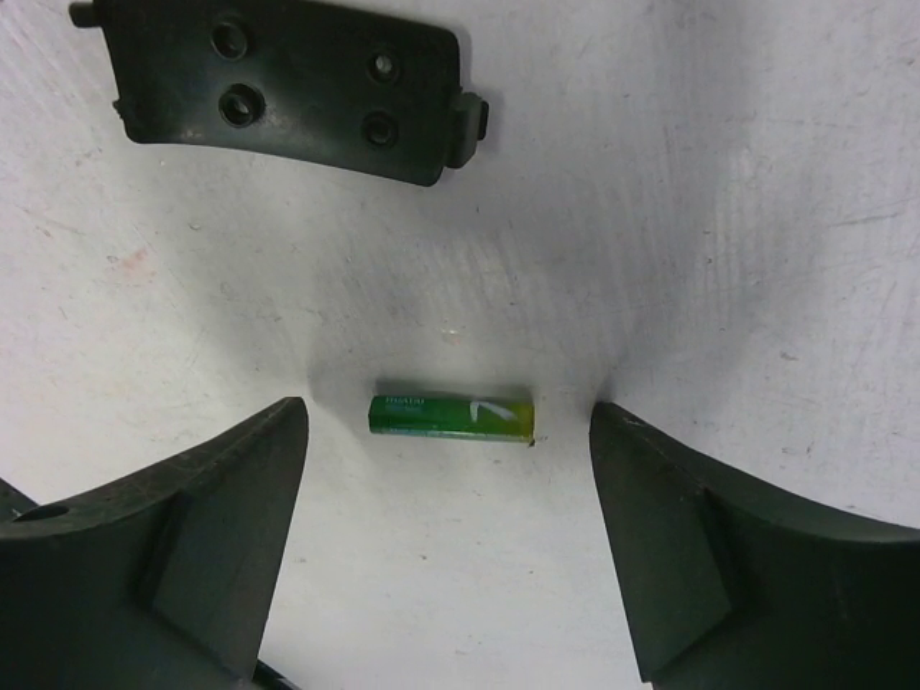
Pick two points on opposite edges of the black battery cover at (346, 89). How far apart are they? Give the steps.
Actual size ≈ 6.2 cm
Edges: (109, 54), (487, 111)
Size in the image = √((487 − 109)² + (111 − 54)²) = 382 px
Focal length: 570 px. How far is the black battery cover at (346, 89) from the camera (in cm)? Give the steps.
Distance = focal length × actual size / size in the image = 570 × 6.2 / 382 = 9.3 cm
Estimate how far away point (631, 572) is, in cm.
11.4
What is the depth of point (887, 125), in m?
0.09
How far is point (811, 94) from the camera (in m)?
0.09
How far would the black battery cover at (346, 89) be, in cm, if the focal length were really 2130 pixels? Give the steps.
Distance = focal length × actual size / size in the image = 2130 × 6.2 / 382 = 34.6 cm
